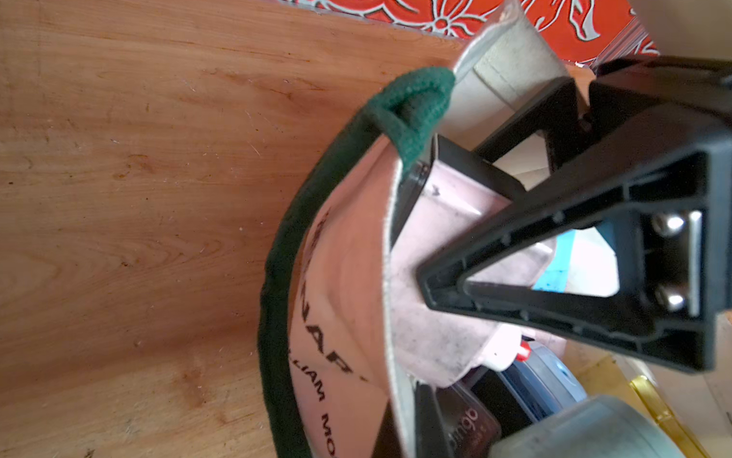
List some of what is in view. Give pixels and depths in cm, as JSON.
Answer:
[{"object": "pink pencil sharpener", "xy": [445, 241], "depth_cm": 12.2}]

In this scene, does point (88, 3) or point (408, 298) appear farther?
point (88, 3)

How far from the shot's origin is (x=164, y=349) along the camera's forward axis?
255 millimetres

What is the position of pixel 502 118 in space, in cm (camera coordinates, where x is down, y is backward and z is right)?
(-5.2, -15.4, 6.9)

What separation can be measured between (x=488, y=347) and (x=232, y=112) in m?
0.330

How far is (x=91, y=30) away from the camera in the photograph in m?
0.348

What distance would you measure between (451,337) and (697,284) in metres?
0.083

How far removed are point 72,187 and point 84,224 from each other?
3.3 centimetres

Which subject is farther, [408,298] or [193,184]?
[193,184]

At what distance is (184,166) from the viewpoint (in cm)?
31.6

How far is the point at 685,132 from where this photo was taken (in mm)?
73

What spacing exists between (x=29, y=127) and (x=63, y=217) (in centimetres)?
8.4

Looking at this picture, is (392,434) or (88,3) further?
(88,3)

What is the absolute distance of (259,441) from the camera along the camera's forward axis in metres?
0.246

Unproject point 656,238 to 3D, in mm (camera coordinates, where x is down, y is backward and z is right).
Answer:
(3, -87, 87)

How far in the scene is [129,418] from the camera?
23.5 centimetres

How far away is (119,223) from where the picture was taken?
0.282 m

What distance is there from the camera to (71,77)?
0.322 metres
